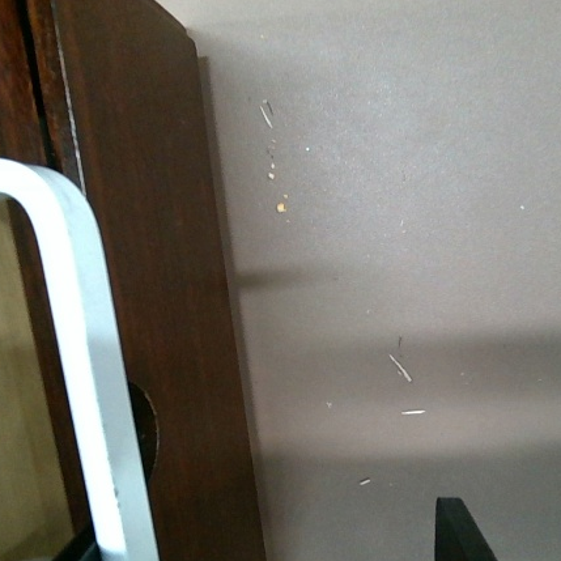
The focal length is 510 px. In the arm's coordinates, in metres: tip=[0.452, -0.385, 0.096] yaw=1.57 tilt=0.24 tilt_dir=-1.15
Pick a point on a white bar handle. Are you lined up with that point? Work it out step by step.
White bar handle: pixel (81, 392)
Where the gripper would land: (343, 399)
Offset right in the picture ≈ -0.030 m
Offset up in the picture ≈ 0.056 m
Picture right, in the arm's axes = (cos(yaw), sin(yaw)) = (cos(1.57), sin(1.57)) = (0.001, 1.000)
Picture up, in the arm's axes = (-sin(yaw), cos(yaw)) = (-1.000, 0.001)
Move = offset right × picture right + offset up × picture up = -0.030 × (0.001, 1.000) + 0.056 × (-1.000, 0.001) = (-0.056, -0.030) m
Target = tip + move = (0.452, -0.385) + (-0.056, -0.030) = (0.396, -0.415) m
Distance to move = √((-0.056)² + (-0.030)²) = 0.064 m
Lined up (within 0.02 m)? 0.064 ≥ 0.02, so no
